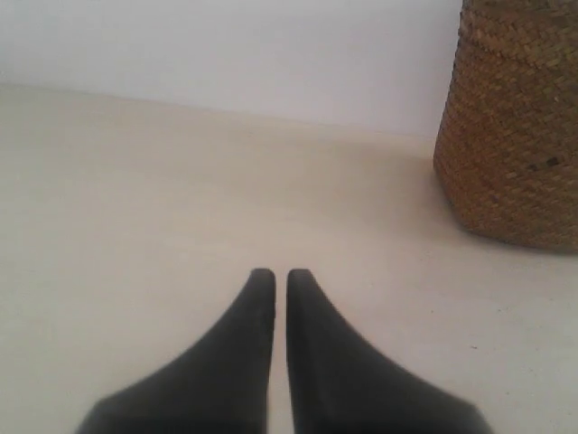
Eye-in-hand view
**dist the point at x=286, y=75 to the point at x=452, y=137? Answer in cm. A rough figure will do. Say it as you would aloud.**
Twenty-six centimetres.

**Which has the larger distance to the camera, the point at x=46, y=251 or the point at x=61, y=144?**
The point at x=61, y=144.

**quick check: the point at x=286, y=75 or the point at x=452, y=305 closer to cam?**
The point at x=452, y=305.

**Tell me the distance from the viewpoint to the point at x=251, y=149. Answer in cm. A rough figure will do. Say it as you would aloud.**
Fifty-eight centimetres.

